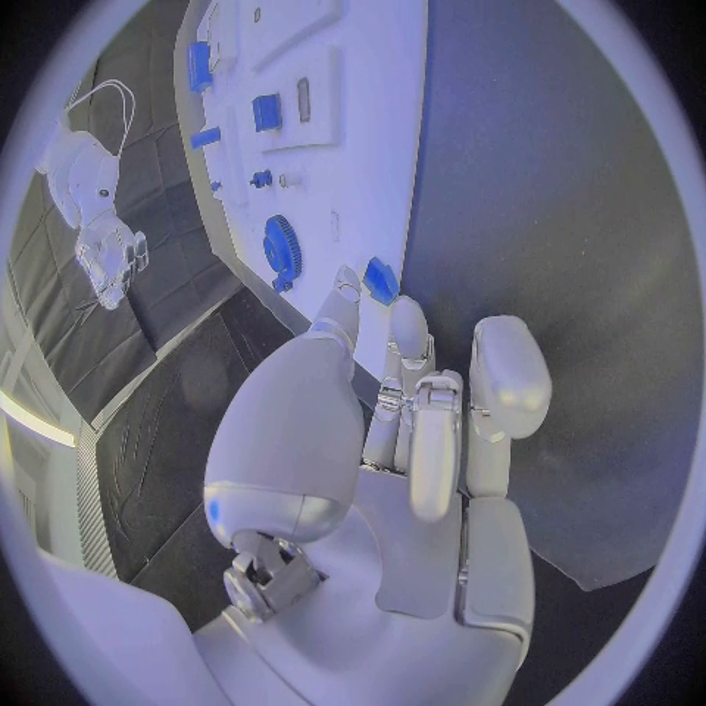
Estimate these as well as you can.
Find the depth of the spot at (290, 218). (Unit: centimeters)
Around 17 cm.
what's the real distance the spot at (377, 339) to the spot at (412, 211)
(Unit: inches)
Around 4 in.
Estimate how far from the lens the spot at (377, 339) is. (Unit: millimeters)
Around 178 mm.
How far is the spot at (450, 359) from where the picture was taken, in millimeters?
Around 136 mm.
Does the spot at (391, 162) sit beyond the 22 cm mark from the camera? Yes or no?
No.
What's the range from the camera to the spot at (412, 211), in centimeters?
Around 10 cm.
